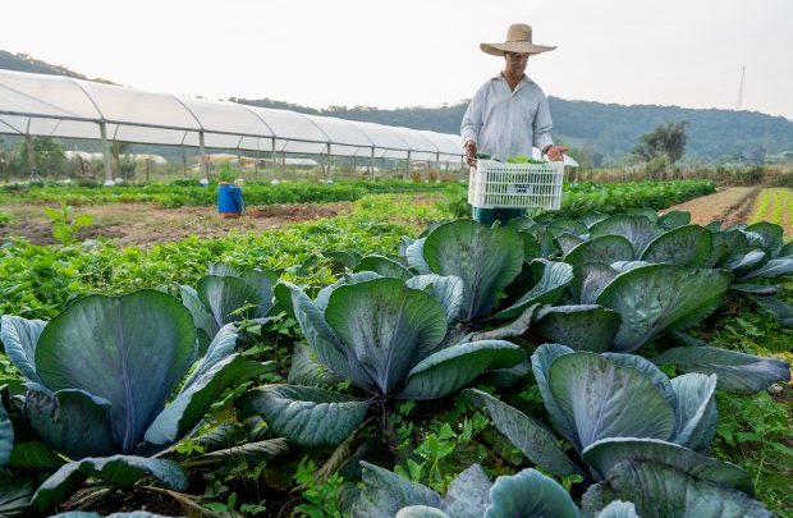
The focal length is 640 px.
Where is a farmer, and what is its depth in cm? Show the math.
Position in the image: (509, 113)
Edge pixels: (491, 223), (519, 23)
Apparent size = √((519 − 491)² + (223 − 23)²) = 202 px
True size ≈ 119.7 cm
Distance from the camera = focal length × true size ÷ apparent size = 640 × 119.7 ÷ 202 = 379.2 cm
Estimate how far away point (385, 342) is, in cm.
158.0
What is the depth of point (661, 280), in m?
1.63
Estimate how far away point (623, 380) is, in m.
1.38
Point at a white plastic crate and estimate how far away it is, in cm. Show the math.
Position in the image: (516, 186)
Edge pixels: (468, 186), (560, 186)
Apparent size = 560 − 468 = 92 px
True size ≈ 48.5 cm
Distance from the camera = focal length × true size ÷ apparent size = 640 × 48.5 ÷ 92 = 337.4 cm
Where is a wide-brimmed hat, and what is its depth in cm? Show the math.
Position in the image: (516, 42)
Edge pixels: (480, 46), (554, 46)
Apparent size = 554 − 480 = 74 px
True size ≈ 41.9 cm
Distance from the camera = focal length × true size ÷ apparent size = 640 × 41.9 ÷ 74 = 362.4 cm
